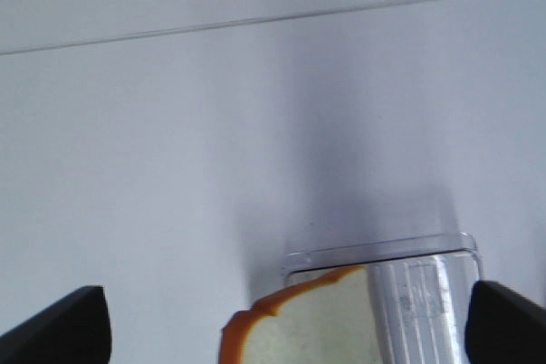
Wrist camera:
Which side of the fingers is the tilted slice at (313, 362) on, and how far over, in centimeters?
Right 1.8 centimeters

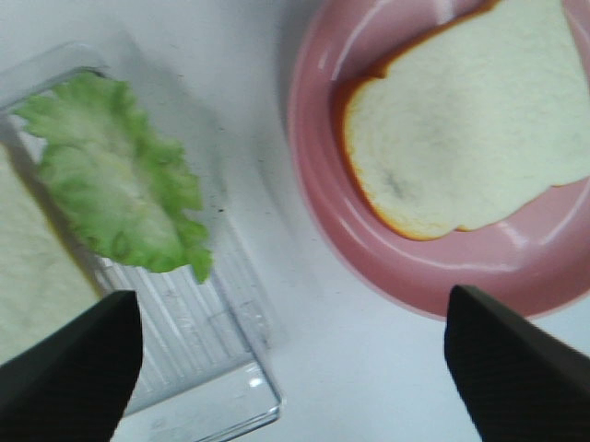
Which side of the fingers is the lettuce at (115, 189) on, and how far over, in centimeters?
Left 9.0 centimeters

